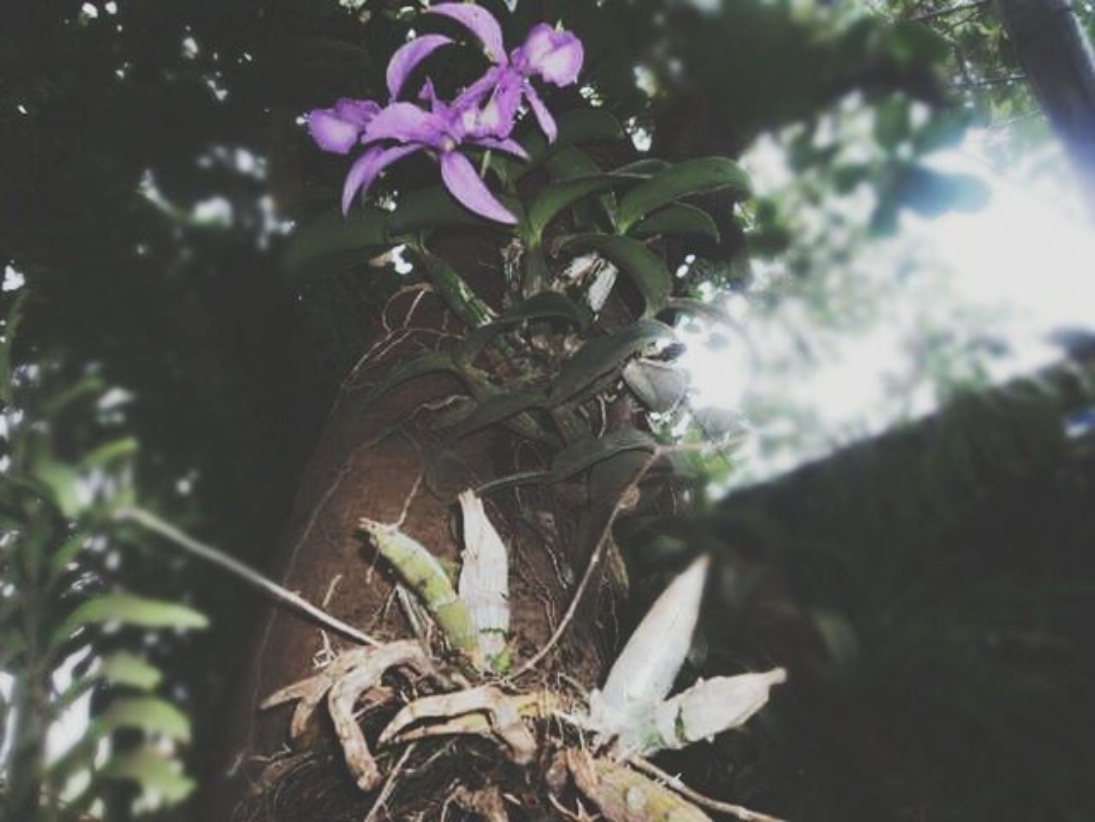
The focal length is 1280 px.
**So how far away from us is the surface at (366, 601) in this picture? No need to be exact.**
~979 mm

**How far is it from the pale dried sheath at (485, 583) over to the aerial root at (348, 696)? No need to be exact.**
~141 mm

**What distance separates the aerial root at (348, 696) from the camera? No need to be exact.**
~847 mm

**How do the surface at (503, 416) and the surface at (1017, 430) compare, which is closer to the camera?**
the surface at (1017, 430)

